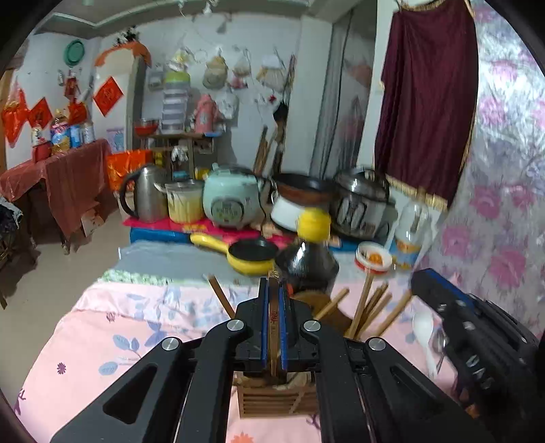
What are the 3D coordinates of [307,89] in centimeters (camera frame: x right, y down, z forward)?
(32.5, -138.7, 166.9)

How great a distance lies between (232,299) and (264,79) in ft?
6.968

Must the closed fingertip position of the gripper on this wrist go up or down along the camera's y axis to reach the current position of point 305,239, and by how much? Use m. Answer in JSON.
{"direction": "up", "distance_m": 0.028}

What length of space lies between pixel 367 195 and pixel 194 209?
653mm

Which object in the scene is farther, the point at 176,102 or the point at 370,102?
the point at 176,102

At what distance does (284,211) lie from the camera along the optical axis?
739 mm

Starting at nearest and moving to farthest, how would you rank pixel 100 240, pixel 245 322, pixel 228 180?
pixel 245 322
pixel 228 180
pixel 100 240

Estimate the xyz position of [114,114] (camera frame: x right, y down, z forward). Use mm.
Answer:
(-1579, -1170, 1381)

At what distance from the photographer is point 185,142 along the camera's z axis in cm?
164.8

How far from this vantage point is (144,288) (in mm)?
404

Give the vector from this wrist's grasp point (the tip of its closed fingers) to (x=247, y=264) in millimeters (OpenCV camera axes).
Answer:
(-66, 49, 401)

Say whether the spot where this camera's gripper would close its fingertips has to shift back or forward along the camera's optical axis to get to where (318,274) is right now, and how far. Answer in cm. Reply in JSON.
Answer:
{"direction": "forward", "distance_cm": 7.9}

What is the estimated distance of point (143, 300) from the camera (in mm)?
372

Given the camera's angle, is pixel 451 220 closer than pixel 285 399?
No

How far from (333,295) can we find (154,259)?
0.514 m

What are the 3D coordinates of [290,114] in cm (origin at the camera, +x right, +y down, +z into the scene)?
(16.7, -114.3, 179.7)

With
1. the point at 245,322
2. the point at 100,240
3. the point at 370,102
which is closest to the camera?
the point at 245,322

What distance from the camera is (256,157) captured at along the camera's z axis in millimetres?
2154

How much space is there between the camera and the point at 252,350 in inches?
2.71

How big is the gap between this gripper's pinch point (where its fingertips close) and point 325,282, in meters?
0.098

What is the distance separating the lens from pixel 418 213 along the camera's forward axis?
570 millimetres

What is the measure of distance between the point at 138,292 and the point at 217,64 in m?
2.188

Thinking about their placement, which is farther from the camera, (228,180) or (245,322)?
(228,180)

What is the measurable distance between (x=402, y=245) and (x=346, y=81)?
197.8 cm

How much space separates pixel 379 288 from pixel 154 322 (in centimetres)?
39.2

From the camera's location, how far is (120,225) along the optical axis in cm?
151.3

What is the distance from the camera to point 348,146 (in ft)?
6.491
